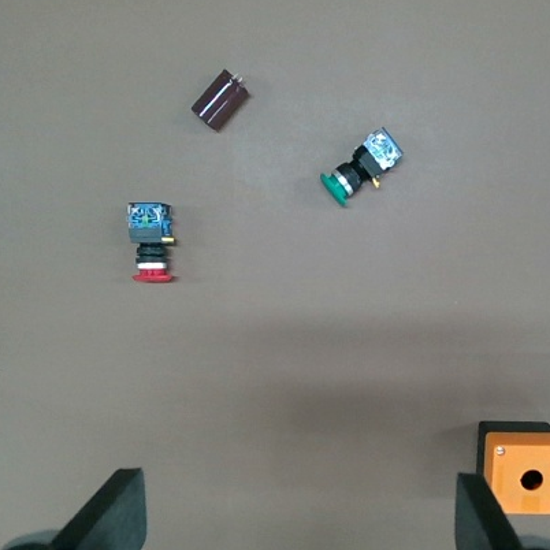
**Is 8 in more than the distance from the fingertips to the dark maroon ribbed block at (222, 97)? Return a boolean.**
false

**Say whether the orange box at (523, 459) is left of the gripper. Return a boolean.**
false

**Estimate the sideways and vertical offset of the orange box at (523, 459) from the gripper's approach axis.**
19.1 cm right and 14.3 cm down

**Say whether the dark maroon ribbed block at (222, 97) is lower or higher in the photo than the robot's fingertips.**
higher

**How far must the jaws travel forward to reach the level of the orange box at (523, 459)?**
33.1 cm

